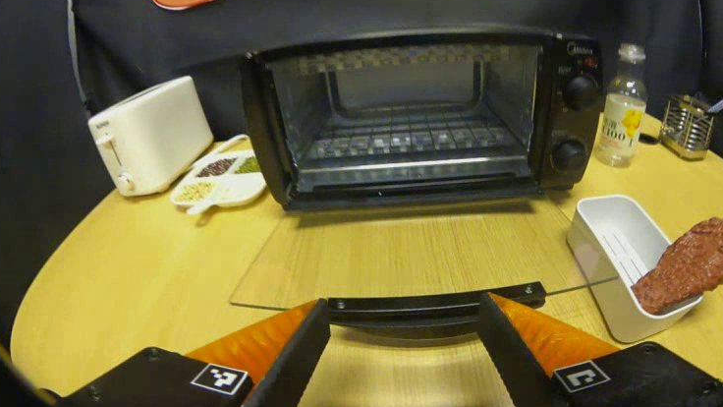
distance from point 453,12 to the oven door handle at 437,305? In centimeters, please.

56.6cm.

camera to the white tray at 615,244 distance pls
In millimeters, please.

213mm.

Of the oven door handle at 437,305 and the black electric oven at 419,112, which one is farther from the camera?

The black electric oven.

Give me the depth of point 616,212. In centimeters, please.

21.9cm.

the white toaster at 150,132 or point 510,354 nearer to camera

Point 510,354.

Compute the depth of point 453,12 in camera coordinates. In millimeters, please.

463mm.

